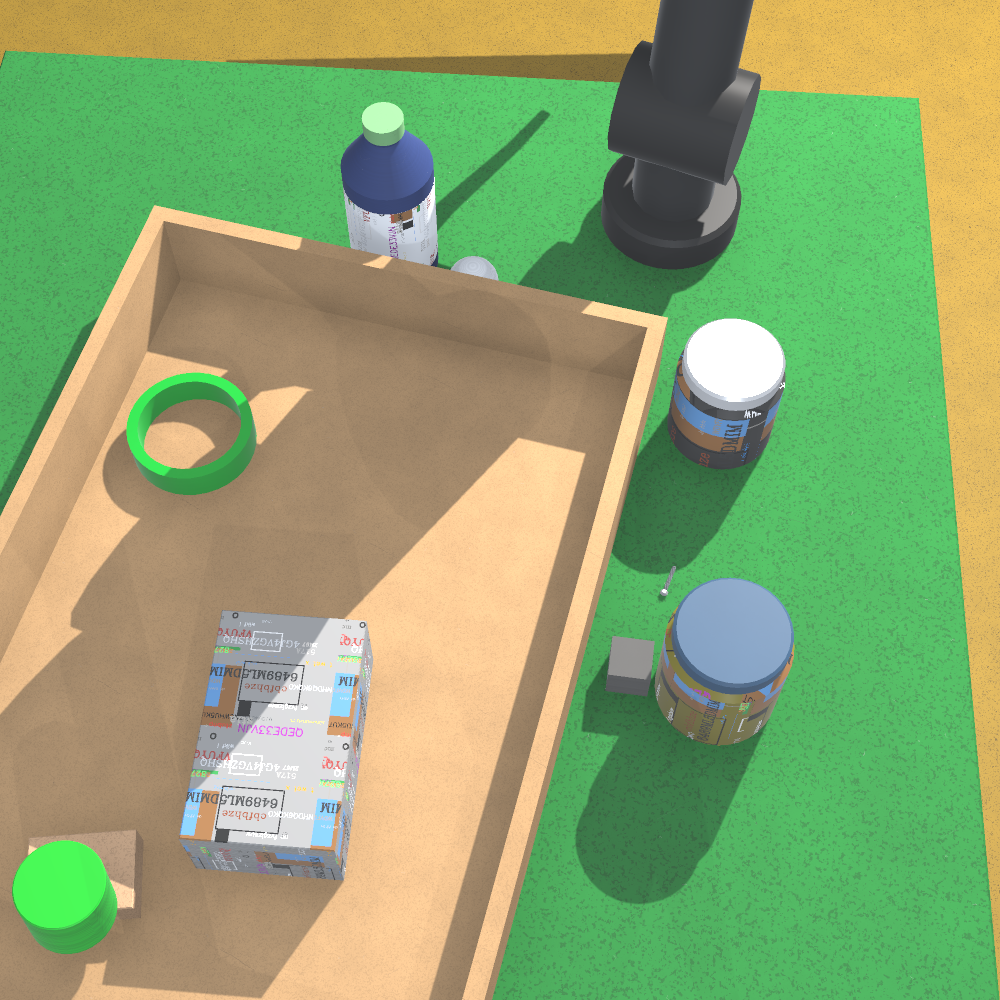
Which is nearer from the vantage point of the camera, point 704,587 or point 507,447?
point 704,587

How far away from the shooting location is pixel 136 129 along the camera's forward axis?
1.301 m

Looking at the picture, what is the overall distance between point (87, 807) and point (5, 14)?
1.965 meters

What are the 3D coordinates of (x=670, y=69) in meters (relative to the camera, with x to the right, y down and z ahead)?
(0.122, -0.308, 1.091)

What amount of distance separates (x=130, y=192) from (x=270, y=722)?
524 millimetres

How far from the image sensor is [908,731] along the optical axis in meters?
1.035

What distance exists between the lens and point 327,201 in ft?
4.143

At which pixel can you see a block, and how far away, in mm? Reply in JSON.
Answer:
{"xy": [630, 666], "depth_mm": 1027}

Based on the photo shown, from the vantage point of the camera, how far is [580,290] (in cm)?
121.8

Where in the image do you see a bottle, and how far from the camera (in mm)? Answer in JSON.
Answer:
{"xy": [390, 189], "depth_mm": 1115}

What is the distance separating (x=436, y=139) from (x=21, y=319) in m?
0.374

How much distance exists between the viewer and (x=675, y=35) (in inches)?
42.17

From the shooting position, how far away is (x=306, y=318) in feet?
3.938

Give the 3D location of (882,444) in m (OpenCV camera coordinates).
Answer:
(0.288, -0.042, 1.148)

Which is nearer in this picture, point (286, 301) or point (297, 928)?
point (297, 928)

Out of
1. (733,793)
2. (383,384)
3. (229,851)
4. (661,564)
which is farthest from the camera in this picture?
(383,384)

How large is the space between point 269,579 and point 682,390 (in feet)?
1.060

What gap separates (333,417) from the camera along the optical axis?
115.5 cm

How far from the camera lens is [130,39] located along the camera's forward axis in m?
2.555
